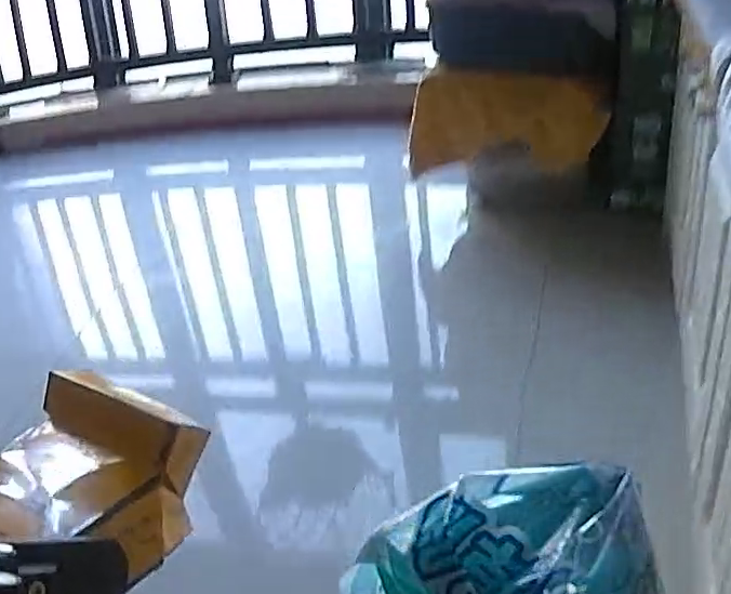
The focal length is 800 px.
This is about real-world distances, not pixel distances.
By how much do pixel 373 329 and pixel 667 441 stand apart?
50.0 centimetres

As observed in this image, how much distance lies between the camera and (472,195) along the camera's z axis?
5.296 ft

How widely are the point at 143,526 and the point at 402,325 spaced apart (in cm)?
105.5

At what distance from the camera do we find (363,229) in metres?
1.552

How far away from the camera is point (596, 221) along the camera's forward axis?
146.1cm

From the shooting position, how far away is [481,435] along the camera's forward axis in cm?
101.6

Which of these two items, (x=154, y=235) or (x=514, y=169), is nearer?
(x=514, y=169)

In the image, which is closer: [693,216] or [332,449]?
[693,216]

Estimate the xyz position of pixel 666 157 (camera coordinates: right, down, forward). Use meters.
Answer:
(0.521, -0.262, 1.356)

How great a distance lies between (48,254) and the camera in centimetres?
170.3

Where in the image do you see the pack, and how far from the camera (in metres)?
(61,485), 0.208 metres

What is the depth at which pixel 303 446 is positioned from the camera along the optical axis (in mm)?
1054

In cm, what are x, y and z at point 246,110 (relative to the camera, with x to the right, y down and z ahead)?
(-33.8, -50.8, 215.3)

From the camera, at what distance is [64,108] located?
7.603 ft

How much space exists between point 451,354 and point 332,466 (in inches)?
10.64

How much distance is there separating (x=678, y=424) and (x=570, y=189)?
0.635m

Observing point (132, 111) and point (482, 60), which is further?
point (132, 111)

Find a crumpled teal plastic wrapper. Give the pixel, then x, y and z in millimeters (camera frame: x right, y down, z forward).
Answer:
(515,582), at (23, 45, 121)

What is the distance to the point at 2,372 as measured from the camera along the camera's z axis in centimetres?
133.3
